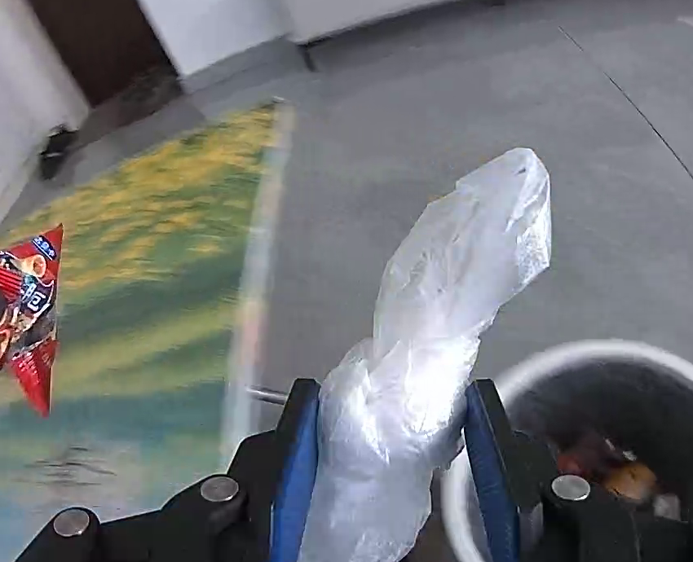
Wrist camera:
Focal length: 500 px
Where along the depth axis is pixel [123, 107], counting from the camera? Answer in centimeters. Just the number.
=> 235.1
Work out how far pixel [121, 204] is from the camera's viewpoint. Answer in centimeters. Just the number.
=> 46.3
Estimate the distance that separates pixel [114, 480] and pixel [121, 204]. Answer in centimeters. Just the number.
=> 30.5
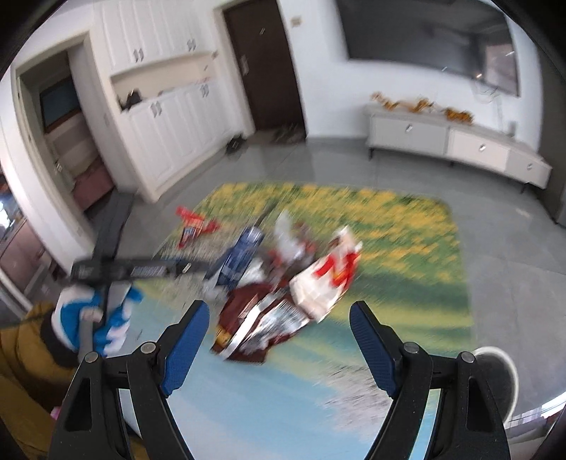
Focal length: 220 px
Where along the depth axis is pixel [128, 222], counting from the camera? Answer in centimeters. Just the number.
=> 168.3
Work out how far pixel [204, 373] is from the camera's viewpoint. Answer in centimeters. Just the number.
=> 23.2
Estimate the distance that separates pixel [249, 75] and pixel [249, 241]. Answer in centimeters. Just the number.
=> 282.4
